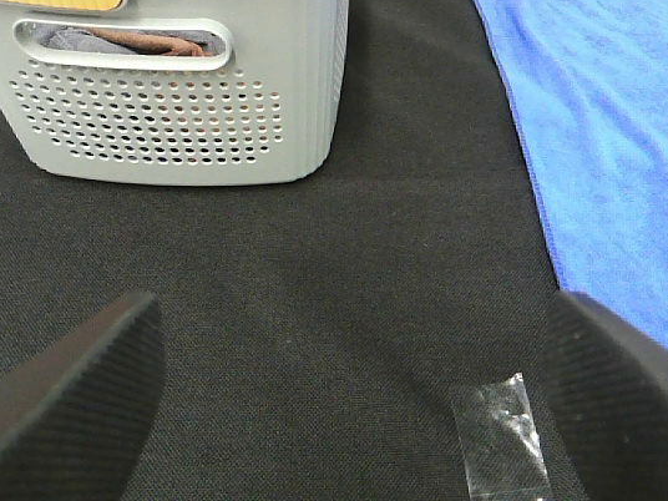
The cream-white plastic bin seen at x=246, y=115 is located 0.294 m from the end effector's fingertips.
